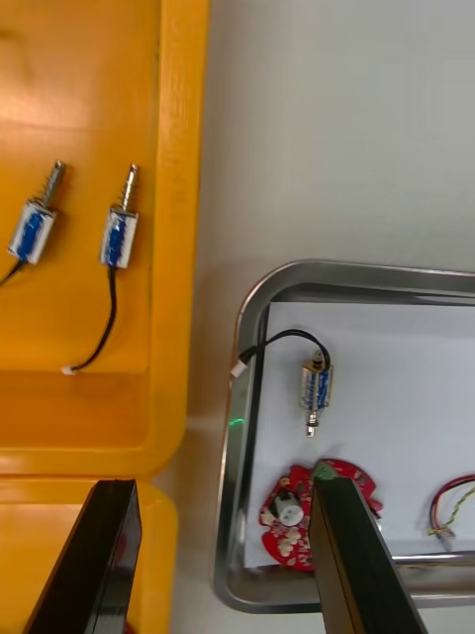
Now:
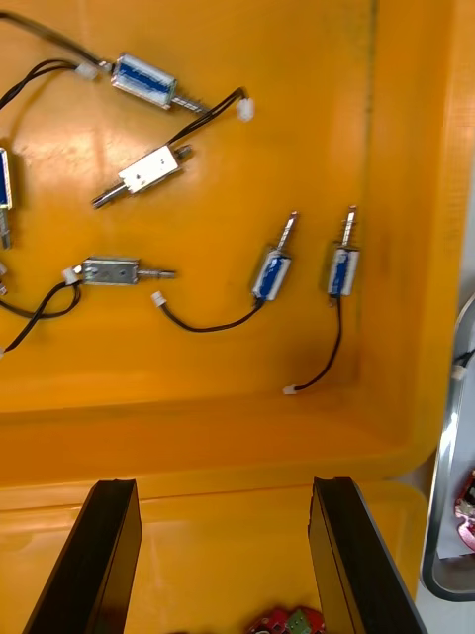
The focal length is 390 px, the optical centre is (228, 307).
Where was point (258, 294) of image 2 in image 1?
[15, 254]
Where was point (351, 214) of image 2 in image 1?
[131, 174]
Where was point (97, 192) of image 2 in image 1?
out of view
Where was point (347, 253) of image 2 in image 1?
[122, 218]
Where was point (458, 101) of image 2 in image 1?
[175, 32]
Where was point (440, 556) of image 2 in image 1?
[246, 565]
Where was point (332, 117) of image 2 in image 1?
[114, 58]
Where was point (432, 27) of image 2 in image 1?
out of view
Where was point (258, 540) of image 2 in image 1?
[41, 534]
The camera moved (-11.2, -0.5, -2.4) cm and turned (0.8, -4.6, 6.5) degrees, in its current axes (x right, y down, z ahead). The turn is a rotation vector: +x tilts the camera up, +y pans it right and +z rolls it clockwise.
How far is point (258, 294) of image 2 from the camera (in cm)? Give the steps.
In image 1: (15, 254)
Lens distortion: small
With the camera's turn undone = (15, 254) rotated by (-0.8, 4.6, -6.5) degrees = (50, 283)
Parallax in x = 50 - 258 = -208 px
Pixels from centre = 50 - 228 = -178 px
Depth = (focal length * move right - pixels from centre * move ahead) / parallax = (390 * (-11.2) - (-178) * (-2.4)) / (-208) = (-4368 - 427.2) / (-208) = -4795.2 / (-208) = 23.1 cm
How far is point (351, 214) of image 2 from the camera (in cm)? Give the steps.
In image 1: (131, 174)
Lens distortion: small
With the camera's turn undone = (131, 174) rotated by (-0.8, 4.6, -6.5) degrees = (150, 192)
Parallax in x = 150 - 351 = -201 px
Pixels from centre = 150 - 228 = -78 px
Depth = (focal length * move right - pixels from centre * move ahead) / parallax = (390 * (-11.2) - (-78) * (-2.4)) / (-201) = (-4368 - 187.2) / (-201) = -4555.2 / (-201) = 22.7 cm
